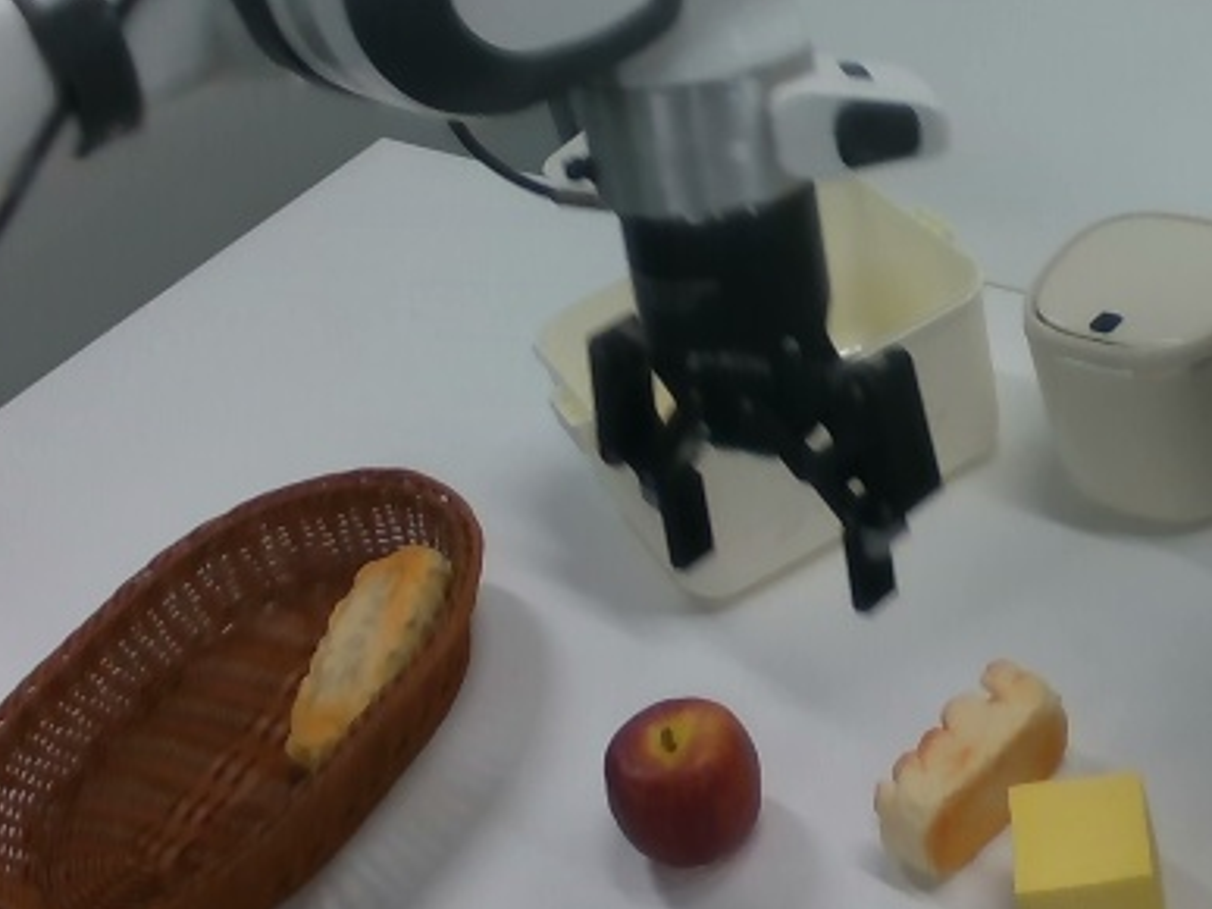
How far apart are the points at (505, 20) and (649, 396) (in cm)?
23.6
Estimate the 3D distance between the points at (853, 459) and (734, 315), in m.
0.08
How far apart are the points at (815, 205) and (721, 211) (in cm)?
4.0
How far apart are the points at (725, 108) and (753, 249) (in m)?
0.06
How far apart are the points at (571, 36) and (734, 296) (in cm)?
12.9
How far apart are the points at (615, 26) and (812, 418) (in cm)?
18.0
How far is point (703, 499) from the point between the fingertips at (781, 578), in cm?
4.9
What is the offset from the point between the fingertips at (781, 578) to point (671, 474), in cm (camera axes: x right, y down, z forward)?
-4.5, -4.0, 0.8
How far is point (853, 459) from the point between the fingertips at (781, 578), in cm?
6.9
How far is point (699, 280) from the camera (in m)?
0.68
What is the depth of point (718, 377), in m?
0.72
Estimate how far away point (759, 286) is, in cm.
68.0
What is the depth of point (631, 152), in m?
0.66
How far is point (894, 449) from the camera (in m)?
0.69
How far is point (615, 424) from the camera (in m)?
0.77
